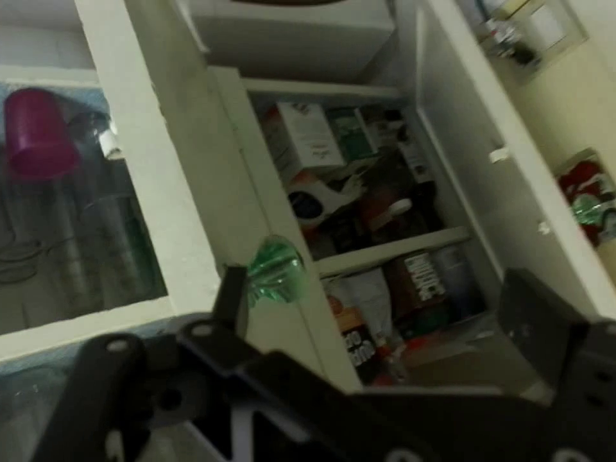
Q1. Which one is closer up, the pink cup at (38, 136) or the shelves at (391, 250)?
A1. It looks like the pink cup is nearer.

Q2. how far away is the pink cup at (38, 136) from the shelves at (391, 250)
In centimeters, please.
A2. Somewhere around 52.6 cm.

